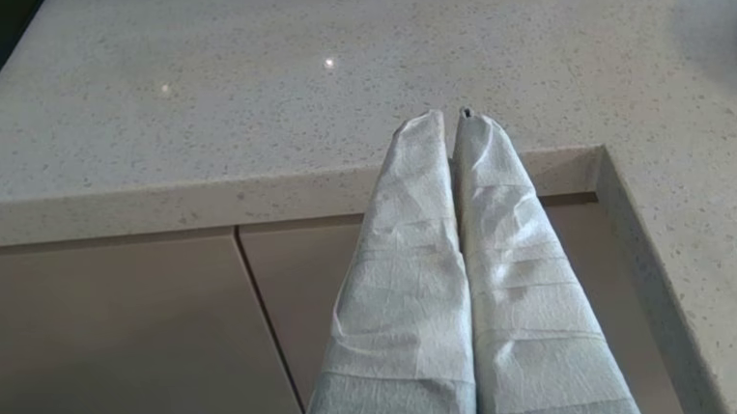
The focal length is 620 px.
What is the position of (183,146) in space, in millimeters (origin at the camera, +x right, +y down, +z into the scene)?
(-107, -36, 362)

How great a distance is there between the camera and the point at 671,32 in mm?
391

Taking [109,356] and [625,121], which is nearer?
[625,121]

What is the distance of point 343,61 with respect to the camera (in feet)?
1.326

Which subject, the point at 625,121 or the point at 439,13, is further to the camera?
the point at 439,13

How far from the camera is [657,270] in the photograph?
282 mm

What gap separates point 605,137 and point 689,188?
51 mm

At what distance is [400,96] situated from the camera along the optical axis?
375mm

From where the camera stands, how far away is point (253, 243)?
368 millimetres

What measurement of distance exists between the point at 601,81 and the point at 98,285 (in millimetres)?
329

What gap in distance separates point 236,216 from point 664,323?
0.731ft

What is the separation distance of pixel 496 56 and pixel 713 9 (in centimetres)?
15.5

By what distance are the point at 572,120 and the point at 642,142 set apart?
40 mm

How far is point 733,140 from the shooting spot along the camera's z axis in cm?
32.5

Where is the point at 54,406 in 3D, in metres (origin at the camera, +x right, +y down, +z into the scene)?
(-0.243, 0.154, 0.498)

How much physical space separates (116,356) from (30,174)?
155 millimetres

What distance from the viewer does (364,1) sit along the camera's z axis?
1.475ft

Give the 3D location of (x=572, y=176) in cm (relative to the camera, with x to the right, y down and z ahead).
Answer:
(11.2, -1.7, 34.0)

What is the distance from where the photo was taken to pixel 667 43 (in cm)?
38.4

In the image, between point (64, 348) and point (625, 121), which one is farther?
point (64, 348)

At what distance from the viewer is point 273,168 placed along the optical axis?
342 millimetres
